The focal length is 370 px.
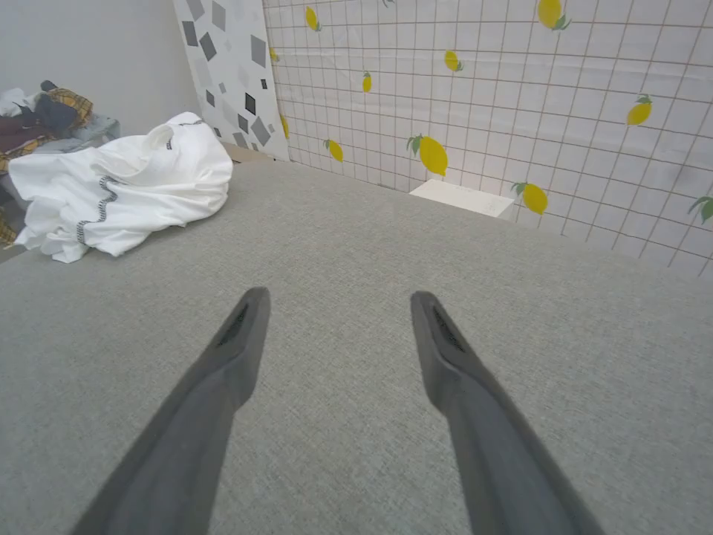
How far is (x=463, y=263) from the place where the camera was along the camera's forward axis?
0.304m

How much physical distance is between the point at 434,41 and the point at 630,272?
689 mm

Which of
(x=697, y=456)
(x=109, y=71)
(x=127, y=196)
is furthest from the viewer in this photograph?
(x=109, y=71)

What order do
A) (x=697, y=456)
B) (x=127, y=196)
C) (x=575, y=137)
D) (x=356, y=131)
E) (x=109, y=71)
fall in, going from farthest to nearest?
1. (x=109, y=71)
2. (x=356, y=131)
3. (x=575, y=137)
4. (x=127, y=196)
5. (x=697, y=456)

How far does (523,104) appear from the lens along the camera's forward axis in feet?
2.431

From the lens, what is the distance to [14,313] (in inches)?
11.53

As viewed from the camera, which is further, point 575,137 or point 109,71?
point 109,71

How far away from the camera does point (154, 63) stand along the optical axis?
63.53 inches

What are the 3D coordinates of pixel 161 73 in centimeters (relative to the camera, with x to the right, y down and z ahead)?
(-92.5, -92.7, 165.2)

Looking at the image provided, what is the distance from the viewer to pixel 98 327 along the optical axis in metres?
0.265

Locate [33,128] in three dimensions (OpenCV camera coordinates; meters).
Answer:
(-1.004, -0.432, 1.034)

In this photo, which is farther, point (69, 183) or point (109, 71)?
point (109, 71)

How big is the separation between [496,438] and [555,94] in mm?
800

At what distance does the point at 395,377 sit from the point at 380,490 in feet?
0.202

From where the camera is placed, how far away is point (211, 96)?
139.0cm

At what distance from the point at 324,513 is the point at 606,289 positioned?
24.3cm

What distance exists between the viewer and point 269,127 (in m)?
1.261

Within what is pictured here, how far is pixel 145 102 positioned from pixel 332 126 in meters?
1.155

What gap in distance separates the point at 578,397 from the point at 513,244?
155 mm

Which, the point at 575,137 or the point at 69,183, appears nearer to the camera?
the point at 69,183

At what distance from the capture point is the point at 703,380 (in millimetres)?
209

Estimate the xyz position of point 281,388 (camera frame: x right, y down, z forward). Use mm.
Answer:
(-44, 71, 213)

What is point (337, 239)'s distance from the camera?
0.339 metres
